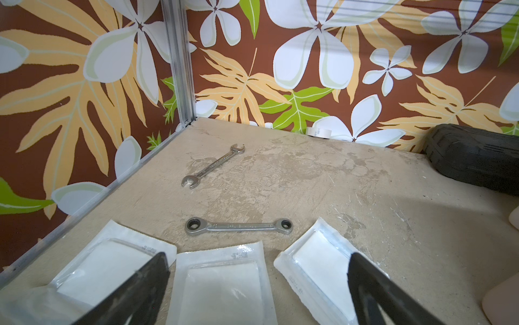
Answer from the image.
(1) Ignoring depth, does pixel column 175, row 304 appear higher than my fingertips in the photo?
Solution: No
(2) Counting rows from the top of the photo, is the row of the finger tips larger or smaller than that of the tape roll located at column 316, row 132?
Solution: Larger
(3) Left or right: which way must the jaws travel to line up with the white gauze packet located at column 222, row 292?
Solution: Left
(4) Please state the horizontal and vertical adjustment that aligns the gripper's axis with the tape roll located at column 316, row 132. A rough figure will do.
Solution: Right: 6 in / down: 2 in
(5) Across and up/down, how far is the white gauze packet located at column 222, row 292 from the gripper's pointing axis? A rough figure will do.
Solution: Left: 1 in / down: 4 in
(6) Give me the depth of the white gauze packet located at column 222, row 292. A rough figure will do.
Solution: 7 in
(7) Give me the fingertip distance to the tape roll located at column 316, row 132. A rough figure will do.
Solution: 16 in
